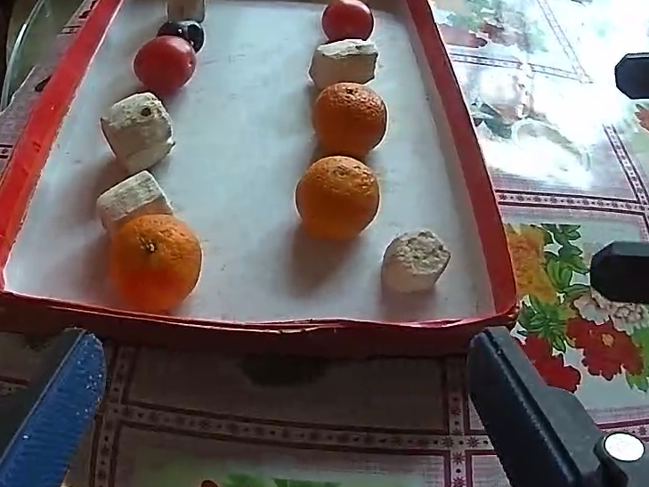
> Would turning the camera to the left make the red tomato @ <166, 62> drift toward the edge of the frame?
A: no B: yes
A
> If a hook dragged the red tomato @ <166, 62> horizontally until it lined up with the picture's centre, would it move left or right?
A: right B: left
A
